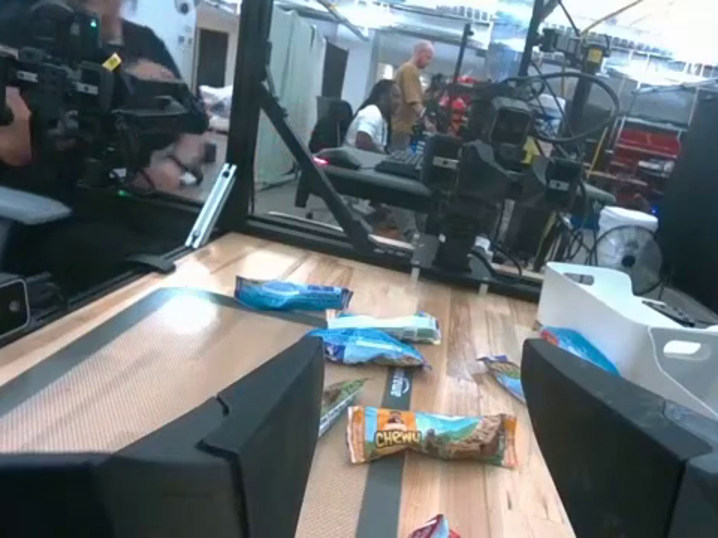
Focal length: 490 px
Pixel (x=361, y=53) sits 486.1 cm from the camera.
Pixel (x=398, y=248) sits 81.3 cm from the camera.
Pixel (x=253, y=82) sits 71.4 cm from the camera.
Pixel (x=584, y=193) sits 58.0 cm from the camera.
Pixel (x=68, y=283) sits 54.4 cm from the camera.
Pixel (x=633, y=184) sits 448.3 cm from the camera.
